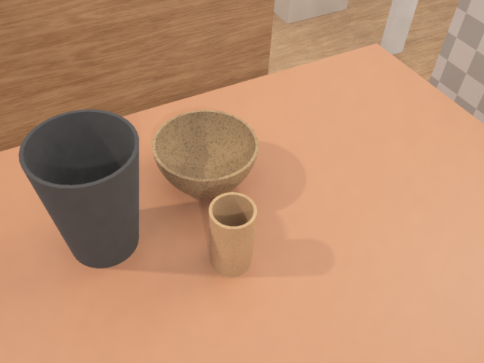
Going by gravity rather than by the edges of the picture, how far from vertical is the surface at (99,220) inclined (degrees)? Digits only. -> 6
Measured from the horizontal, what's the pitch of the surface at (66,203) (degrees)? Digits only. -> 84
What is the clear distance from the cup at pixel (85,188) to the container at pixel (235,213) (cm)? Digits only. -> 5.7
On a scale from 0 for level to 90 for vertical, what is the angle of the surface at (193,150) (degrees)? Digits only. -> 54
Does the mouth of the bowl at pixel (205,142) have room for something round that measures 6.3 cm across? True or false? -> true
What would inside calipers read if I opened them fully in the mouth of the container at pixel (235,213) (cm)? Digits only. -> 3.2
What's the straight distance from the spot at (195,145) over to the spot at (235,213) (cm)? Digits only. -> 12.5
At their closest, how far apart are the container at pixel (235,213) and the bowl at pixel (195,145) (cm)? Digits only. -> 3.2
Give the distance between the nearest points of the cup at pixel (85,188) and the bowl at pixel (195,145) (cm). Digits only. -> 3.2
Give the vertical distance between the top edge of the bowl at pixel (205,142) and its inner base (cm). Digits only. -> 4.5
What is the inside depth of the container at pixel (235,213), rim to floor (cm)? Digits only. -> 5.9
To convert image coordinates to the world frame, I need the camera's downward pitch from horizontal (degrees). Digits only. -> 46
